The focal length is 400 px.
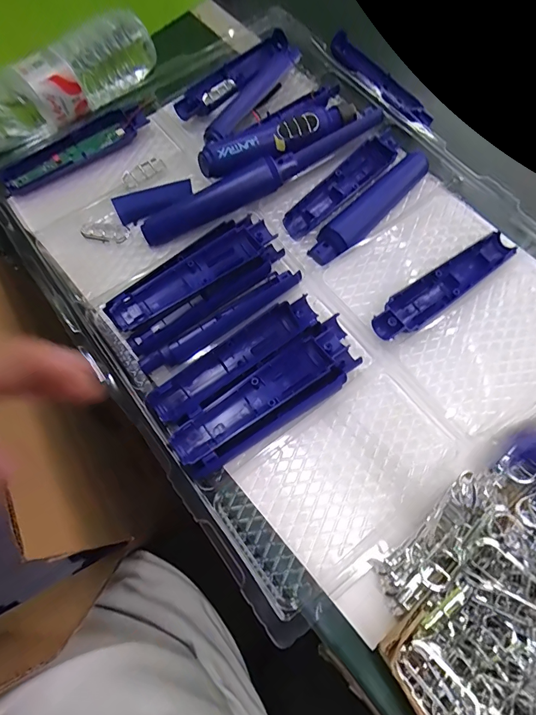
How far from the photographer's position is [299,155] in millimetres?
416

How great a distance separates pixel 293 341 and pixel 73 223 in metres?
0.265

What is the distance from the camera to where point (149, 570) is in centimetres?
43.3

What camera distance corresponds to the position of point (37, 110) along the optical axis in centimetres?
39.9

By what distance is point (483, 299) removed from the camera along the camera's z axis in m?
0.386

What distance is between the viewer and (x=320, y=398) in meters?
0.338

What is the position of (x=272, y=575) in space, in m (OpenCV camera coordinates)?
(0.003, 0.171, 0.314)

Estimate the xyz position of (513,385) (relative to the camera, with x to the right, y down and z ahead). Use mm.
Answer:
(218, 25, 355)

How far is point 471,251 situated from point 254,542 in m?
0.336

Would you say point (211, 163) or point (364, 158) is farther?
point (364, 158)

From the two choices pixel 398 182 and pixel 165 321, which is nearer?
pixel 165 321

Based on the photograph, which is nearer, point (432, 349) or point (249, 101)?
point (432, 349)

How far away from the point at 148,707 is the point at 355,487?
0.720 ft

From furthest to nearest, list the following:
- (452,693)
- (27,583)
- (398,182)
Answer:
1. (398,182)
2. (27,583)
3. (452,693)

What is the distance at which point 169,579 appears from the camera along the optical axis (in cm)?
42.2

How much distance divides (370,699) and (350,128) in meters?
0.516

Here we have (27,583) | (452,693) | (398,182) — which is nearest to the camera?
(452,693)

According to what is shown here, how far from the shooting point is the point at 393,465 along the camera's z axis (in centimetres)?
34.2

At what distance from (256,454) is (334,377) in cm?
9.4

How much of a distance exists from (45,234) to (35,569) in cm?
30.9

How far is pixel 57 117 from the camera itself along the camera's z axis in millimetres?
431

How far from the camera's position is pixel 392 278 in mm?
400

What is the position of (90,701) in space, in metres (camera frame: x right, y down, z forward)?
(-0.123, 0.238, 0.277)
